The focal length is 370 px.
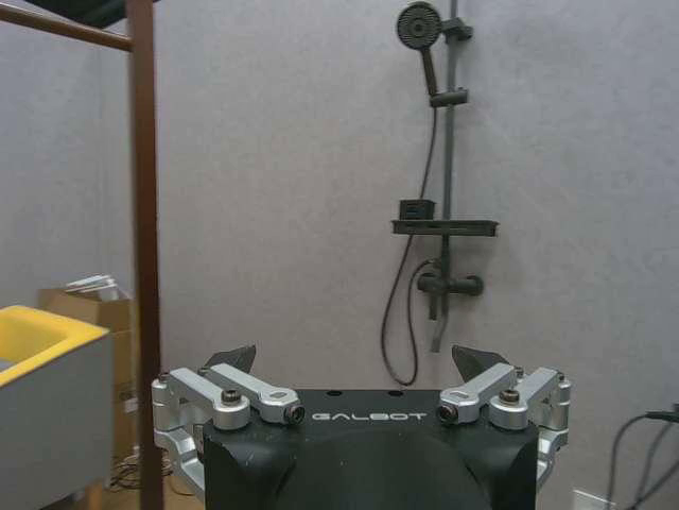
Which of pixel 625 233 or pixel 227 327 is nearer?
pixel 625 233

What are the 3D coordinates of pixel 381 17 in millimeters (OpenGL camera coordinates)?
(137, 707, -1150)

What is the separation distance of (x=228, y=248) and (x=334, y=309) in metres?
0.498

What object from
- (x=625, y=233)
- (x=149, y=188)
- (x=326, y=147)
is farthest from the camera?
(x=326, y=147)

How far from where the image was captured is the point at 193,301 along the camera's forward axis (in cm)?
151.7

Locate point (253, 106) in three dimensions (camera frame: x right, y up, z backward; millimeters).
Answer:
(-313, 500, -1354)

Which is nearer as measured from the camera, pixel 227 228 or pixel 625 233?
pixel 625 233

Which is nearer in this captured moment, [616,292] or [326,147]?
[616,292]

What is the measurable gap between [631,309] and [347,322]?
29.96 inches

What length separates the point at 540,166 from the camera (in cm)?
97.2

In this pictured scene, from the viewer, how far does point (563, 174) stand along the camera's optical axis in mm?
950

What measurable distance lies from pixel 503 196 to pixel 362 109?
512mm

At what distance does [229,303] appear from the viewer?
1414 millimetres

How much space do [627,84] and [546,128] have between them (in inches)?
7.34

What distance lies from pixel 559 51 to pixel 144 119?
3.322ft

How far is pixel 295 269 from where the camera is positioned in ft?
4.249

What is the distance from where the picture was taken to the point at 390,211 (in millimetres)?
1146

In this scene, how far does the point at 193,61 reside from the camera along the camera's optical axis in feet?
4.955

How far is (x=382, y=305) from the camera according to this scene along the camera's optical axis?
1157 millimetres

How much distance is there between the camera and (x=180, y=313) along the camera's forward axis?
1.555 meters

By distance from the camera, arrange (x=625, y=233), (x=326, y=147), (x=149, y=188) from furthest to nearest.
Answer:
(x=326, y=147) → (x=625, y=233) → (x=149, y=188)

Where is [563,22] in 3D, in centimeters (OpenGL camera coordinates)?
(58.0, 56.3, -93.7)

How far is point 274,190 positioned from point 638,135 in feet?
3.439
